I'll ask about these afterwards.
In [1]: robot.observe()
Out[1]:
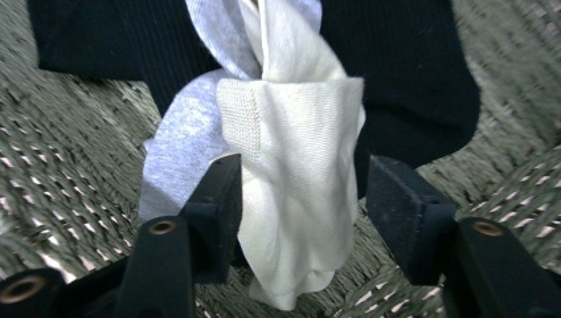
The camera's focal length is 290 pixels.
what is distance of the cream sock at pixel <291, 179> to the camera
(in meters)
around 0.131 m
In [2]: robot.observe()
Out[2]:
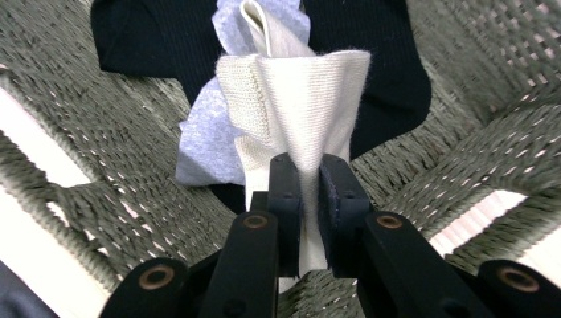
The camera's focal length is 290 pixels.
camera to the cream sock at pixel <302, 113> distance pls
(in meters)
around 0.094 m
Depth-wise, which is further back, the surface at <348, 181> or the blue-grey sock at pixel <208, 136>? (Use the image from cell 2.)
the blue-grey sock at pixel <208, 136>
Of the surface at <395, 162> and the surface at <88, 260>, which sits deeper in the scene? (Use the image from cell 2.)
the surface at <395, 162>
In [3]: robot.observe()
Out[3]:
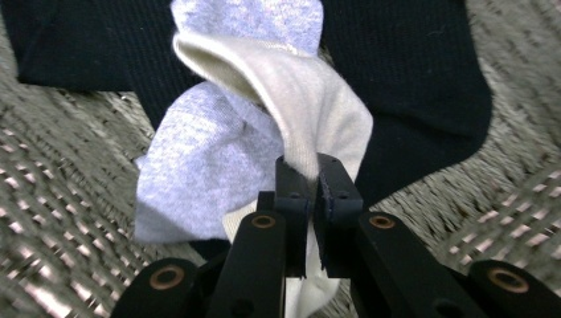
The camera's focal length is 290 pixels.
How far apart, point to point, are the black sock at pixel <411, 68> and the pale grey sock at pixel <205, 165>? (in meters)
around 0.113 m
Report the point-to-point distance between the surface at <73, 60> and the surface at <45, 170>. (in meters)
around 0.062 m
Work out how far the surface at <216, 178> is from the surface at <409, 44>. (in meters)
around 0.116 m
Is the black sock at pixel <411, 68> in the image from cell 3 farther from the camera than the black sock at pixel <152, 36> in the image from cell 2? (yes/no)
no
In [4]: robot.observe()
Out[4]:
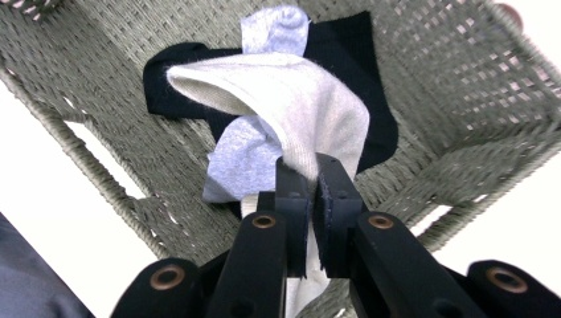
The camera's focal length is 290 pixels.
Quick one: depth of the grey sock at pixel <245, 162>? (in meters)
around 0.263 m
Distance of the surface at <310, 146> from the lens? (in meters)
around 0.100 m
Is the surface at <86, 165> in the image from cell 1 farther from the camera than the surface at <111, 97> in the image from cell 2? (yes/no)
no
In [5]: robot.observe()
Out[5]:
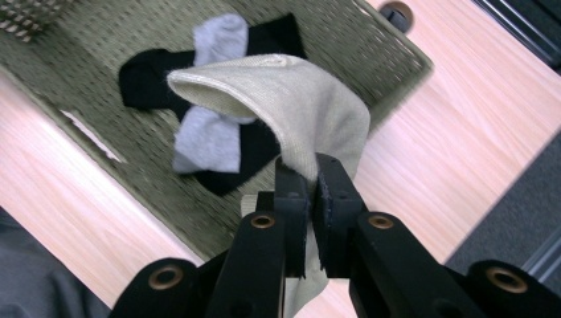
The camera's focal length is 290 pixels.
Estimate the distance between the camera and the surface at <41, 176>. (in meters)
around 0.365 m
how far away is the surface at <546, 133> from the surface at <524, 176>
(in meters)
around 0.785 m
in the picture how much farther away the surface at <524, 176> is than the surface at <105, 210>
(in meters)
around 0.605 m
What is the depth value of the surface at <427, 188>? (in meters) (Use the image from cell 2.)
around 0.200 m
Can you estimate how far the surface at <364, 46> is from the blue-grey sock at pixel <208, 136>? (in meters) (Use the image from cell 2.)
around 0.128 m
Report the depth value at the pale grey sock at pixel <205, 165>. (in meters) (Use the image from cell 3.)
around 0.136 m
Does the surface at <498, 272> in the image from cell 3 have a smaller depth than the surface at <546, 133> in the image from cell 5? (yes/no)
yes
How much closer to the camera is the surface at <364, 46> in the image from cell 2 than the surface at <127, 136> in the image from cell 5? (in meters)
0.153 m
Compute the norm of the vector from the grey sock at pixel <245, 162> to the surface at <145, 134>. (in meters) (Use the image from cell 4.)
around 0.116 m
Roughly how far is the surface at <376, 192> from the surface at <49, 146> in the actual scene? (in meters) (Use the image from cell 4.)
around 0.350 m
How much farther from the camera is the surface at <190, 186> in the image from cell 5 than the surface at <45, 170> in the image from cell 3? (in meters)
0.200 m
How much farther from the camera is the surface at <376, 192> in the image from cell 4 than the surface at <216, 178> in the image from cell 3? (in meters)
0.149 m
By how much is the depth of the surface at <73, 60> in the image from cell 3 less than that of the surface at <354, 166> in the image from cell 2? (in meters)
0.081 m
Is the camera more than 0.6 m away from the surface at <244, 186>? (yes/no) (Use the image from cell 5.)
no
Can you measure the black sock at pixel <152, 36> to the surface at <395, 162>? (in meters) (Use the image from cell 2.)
around 0.206 m
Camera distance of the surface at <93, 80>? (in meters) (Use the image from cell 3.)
around 0.149 m
